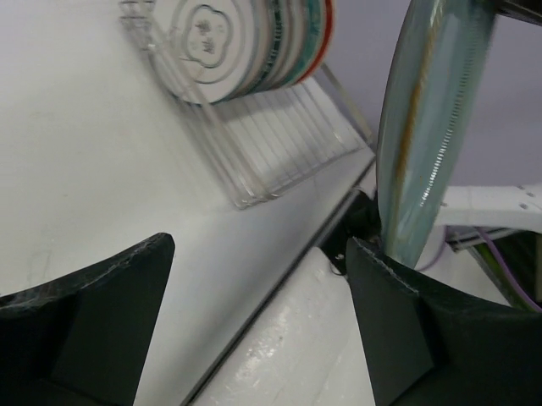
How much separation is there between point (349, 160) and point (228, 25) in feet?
1.31

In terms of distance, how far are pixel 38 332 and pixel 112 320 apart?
3.1 centimetres

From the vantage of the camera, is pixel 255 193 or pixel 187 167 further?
pixel 255 193

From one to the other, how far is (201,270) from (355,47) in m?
0.60

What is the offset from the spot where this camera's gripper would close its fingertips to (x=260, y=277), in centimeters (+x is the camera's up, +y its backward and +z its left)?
(-9.2, -36.0, 1.0)

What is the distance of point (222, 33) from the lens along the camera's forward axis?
471 mm

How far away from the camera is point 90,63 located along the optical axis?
0.49 metres

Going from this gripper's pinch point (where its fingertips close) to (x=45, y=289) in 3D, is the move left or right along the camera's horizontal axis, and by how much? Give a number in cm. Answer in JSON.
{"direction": "left", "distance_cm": 5.2}

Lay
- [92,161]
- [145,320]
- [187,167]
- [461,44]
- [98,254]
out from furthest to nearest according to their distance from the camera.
[187,167]
[92,161]
[98,254]
[461,44]
[145,320]

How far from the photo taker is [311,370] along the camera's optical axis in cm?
49.2

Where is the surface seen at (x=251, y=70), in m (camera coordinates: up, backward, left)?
(0.192, -0.468, 0.027)

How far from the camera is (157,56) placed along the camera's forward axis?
525 mm

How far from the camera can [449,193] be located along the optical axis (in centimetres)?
51.4

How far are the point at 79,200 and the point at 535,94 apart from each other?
786 millimetres

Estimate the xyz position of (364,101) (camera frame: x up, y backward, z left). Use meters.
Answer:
(0.251, -0.798, -0.225)

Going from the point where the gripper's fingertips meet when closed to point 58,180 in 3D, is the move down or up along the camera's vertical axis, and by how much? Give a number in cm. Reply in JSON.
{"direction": "up", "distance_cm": 4.8}

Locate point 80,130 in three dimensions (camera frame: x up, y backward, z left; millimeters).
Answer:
(101, -442, 255)

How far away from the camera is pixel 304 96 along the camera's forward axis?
74.6 centimetres

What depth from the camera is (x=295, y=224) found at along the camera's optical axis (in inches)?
23.15

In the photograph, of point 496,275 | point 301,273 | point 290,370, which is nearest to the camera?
point 290,370

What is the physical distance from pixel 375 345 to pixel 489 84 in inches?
28.48

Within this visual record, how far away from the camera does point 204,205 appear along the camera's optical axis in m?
0.50

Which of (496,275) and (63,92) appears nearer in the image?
(63,92)

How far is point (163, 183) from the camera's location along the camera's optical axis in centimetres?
47.9

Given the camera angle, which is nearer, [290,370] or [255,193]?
[290,370]

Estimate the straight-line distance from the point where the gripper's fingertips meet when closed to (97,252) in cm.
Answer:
32.3

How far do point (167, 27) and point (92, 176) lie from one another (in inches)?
10.11
